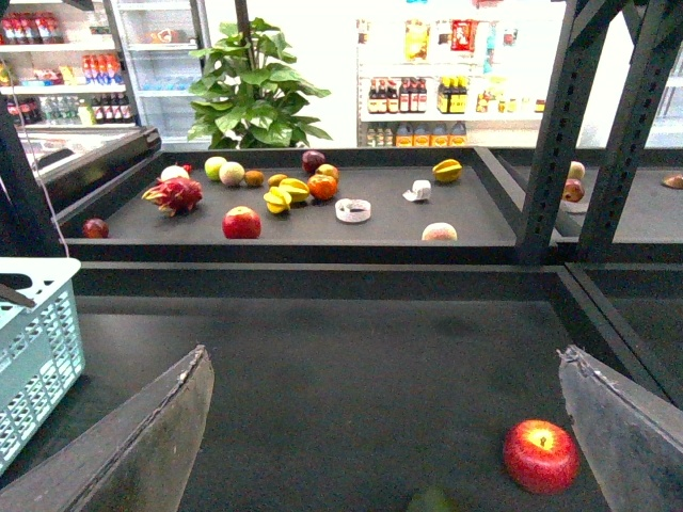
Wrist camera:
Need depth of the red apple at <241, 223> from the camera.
1002mm.
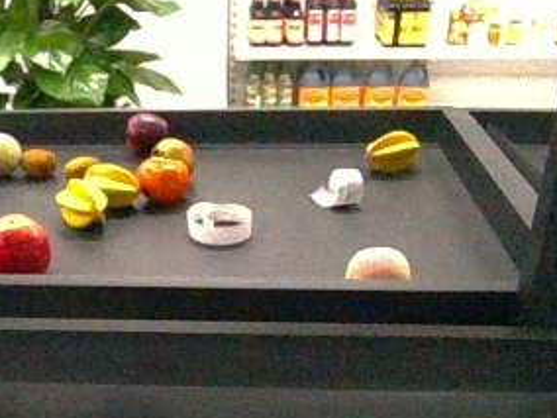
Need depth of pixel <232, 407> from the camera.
781mm.
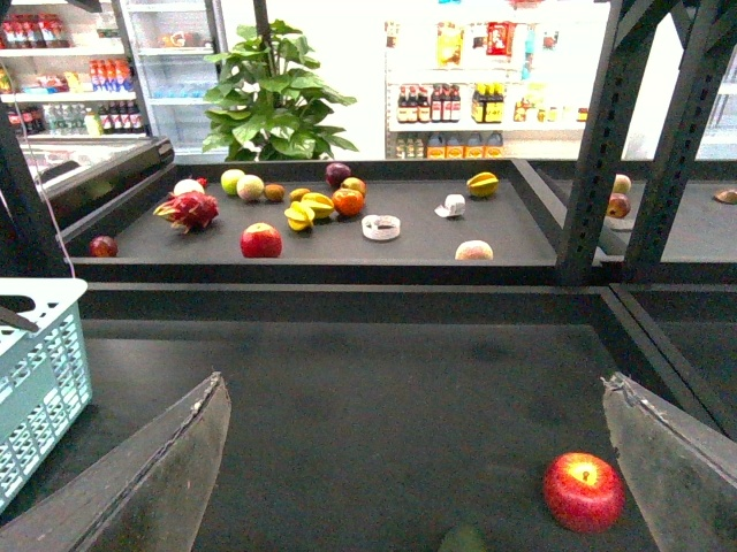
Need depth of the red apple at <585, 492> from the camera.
468mm.
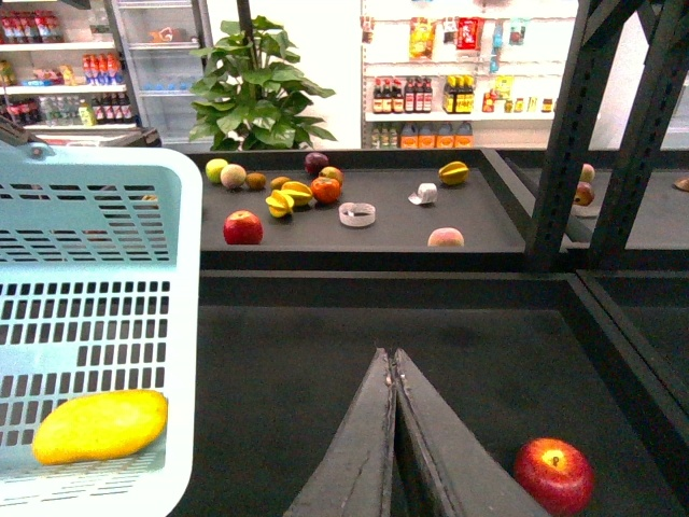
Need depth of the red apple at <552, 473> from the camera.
455mm.
